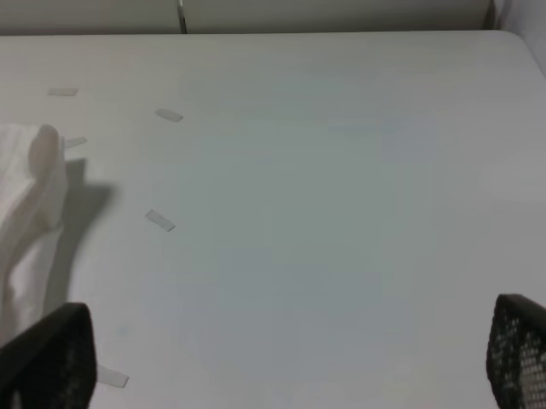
Q: Is the shirt at pixel (26,212) inside 60 cm of the manipulator's finger tips?
1) Yes
2) No
A: 1
